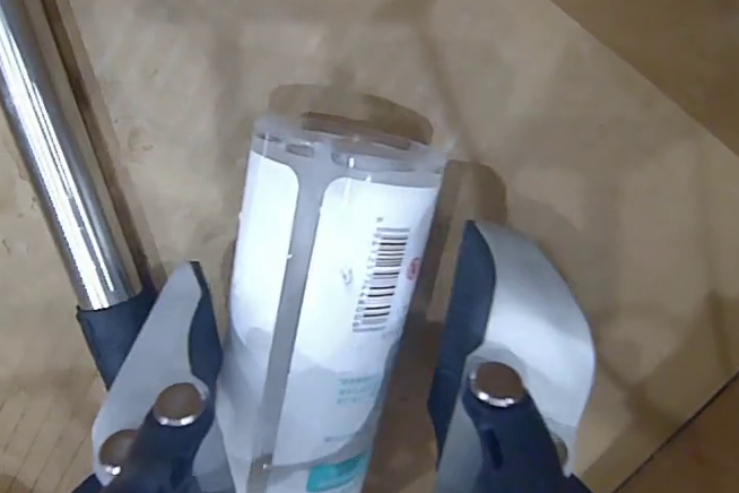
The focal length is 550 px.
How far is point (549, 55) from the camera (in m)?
0.126
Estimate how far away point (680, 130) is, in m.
0.131
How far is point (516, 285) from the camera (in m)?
0.101
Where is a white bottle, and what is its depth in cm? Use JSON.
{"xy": [339, 201], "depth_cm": 10.2}
